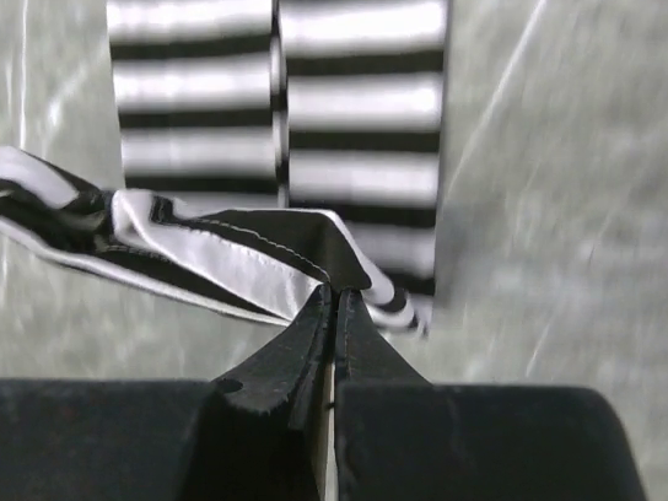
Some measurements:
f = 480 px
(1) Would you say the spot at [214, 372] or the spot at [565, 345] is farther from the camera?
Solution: the spot at [214, 372]
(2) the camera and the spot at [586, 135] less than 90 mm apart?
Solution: no
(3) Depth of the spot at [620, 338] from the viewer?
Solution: 237 mm
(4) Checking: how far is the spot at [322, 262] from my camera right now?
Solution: 160 mm
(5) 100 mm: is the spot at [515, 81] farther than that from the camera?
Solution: yes
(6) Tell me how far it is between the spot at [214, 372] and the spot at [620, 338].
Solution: 247 mm
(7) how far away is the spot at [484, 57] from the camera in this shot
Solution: 225 mm
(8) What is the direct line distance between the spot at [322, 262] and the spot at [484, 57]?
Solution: 139 mm
